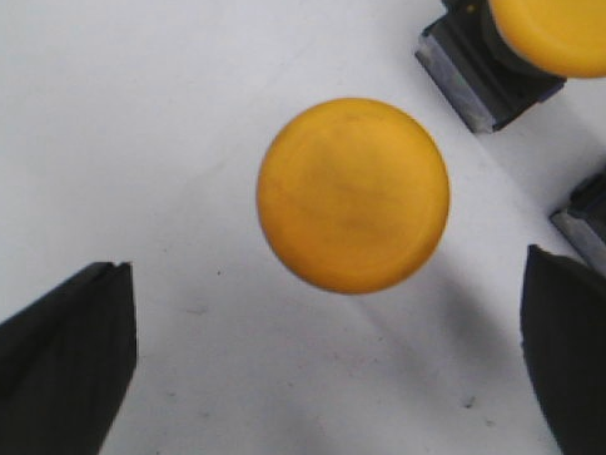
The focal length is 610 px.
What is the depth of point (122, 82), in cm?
19.4
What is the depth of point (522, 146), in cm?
20.0
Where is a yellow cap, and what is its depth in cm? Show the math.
Pixel: (353, 184)
Endpoints: (353, 99), (353, 292)
Size in the image = 292 - 99 = 193 px
True size ≈ 3.8 cm
Depth = focal length · true size / size in the image = 610 · 3.8 / 193 = 12.0 cm
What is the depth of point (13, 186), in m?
0.189
